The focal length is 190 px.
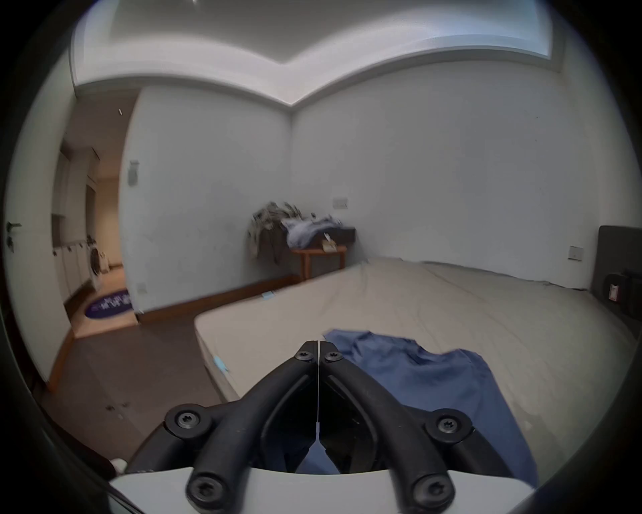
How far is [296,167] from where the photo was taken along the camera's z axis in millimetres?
2162

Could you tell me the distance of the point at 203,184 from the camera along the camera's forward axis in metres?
1.494

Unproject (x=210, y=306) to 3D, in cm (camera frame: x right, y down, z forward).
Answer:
(-111.8, 48.7, 167.7)

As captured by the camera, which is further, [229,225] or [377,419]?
[229,225]

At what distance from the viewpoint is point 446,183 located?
116.5cm

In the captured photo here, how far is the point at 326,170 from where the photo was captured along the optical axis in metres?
1.879

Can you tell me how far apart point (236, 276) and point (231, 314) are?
1.370 meters

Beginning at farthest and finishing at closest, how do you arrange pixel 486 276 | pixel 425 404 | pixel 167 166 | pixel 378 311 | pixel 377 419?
pixel 167 166, pixel 486 276, pixel 378 311, pixel 425 404, pixel 377 419

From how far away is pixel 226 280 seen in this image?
5.927 feet

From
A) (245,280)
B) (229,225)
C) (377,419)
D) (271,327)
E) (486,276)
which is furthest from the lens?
(245,280)

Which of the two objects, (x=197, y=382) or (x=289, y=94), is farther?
(x=289, y=94)

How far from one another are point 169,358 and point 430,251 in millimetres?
2116

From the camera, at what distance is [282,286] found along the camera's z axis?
2317mm

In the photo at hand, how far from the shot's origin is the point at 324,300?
0.782 meters

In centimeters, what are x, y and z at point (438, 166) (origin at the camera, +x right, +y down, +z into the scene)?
(90.6, -70.4, 117.8)

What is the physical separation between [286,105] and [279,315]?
250.9cm

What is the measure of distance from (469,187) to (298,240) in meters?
1.351

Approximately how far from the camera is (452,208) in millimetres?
1175

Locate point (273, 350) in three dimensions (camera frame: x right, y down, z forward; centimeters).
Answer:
(-12.7, 24.5, 45.5)

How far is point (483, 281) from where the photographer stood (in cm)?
87.4

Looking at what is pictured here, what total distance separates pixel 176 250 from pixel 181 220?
0.906 feet

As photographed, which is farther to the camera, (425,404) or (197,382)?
(197,382)

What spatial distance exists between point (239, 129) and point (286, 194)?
3.194 ft
